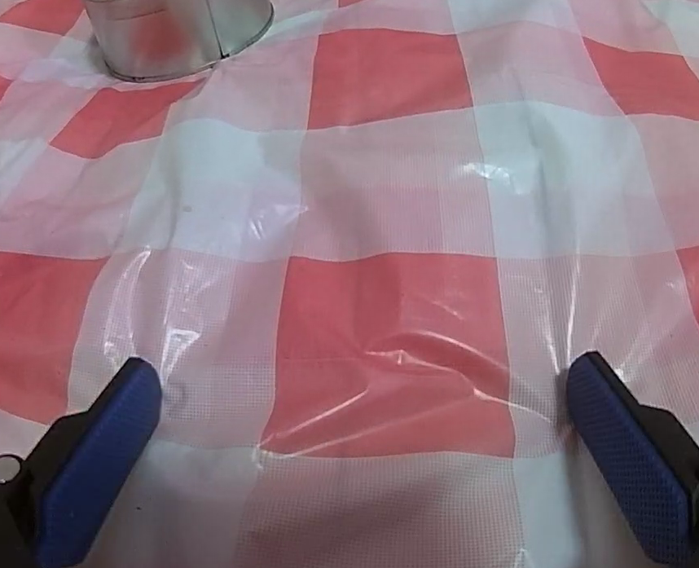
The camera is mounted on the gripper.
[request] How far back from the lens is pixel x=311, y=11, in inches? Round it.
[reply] About 9 inches
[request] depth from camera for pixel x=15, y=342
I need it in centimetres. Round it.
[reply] About 12 centimetres
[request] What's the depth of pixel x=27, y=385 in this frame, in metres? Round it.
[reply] About 0.11 metres
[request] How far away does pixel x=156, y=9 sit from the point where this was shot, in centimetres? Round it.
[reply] About 19 centimetres
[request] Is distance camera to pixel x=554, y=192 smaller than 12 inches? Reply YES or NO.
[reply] YES
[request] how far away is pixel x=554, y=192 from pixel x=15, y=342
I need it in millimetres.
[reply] About 164 millimetres
